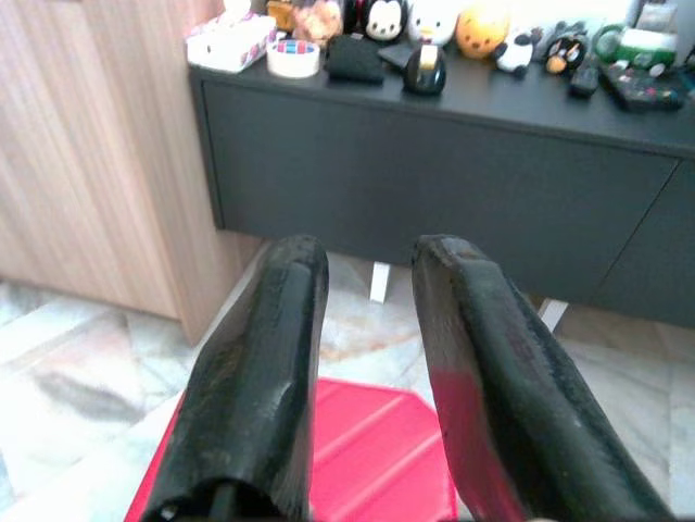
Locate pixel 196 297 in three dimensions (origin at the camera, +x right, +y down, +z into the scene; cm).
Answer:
(-32.2, 8.7, 93.8)

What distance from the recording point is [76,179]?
74.0 centimetres

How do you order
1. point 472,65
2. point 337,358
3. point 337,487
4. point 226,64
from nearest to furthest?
point 337,487 → point 226,64 → point 472,65 → point 337,358

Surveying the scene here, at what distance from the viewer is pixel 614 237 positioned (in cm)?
74.8

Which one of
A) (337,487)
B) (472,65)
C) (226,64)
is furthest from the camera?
(472,65)

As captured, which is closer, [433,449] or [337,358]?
[433,449]

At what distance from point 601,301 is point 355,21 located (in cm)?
76.0

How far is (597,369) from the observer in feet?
3.270

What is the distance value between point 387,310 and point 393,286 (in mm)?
89

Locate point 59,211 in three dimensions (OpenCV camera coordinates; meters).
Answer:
(-0.529, -0.083, 0.805)

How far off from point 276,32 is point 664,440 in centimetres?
111.8

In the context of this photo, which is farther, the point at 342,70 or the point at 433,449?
the point at 342,70

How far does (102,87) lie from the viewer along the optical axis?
609mm

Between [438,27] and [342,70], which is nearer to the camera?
[342,70]

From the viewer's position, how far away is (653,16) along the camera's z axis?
2.794ft

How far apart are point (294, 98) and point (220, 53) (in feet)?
0.458

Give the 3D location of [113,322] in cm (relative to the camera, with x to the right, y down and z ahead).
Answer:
(-54.7, 15.4, 102.6)

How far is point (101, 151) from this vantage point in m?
0.685

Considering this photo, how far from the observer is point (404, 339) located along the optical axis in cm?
104.2

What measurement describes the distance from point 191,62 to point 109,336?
0.636 m

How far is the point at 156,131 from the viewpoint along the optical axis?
0.705 m

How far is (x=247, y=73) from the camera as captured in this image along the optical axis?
740 millimetres

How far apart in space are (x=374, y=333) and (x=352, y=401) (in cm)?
63.6
